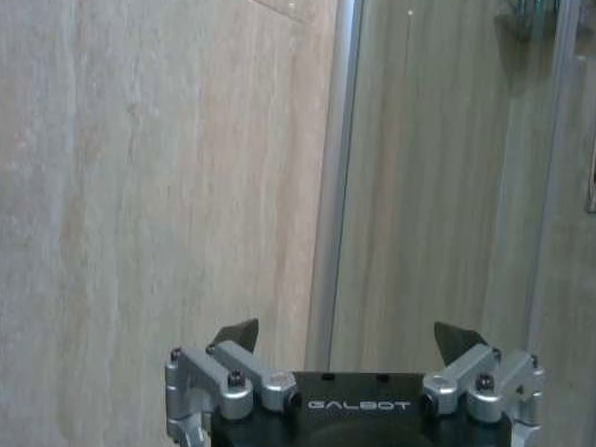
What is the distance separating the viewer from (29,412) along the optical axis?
47.5 cm

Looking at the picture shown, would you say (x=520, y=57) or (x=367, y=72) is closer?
(x=520, y=57)

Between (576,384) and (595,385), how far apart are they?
2.0 cm

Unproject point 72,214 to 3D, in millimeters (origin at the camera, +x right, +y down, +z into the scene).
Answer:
(-273, -8, 473)

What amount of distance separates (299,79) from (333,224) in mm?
206

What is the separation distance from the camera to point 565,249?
0.43 metres

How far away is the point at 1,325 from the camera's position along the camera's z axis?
448mm

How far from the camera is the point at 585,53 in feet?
1.36

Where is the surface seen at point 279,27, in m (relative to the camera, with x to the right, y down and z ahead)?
(-0.029, -0.244, 0.613)

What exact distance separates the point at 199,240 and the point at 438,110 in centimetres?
39.6

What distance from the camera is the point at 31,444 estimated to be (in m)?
0.48

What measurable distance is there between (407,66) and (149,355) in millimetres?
521

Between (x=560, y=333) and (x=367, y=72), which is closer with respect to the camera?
(x=560, y=333)

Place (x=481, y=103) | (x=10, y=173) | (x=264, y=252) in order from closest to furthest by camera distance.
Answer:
(x=10, y=173) < (x=481, y=103) < (x=264, y=252)

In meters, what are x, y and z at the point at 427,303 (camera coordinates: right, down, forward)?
(0.203, 0.094, 0.562)

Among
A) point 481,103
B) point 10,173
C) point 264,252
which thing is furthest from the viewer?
point 264,252

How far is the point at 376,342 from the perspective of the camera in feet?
2.07

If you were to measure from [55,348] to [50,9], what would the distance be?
30.0 centimetres

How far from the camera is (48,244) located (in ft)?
1.52

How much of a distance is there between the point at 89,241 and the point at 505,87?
0.57 metres

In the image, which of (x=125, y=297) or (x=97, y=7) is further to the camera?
(x=125, y=297)

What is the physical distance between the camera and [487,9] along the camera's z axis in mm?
504

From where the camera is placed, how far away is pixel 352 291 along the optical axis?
2.210 ft
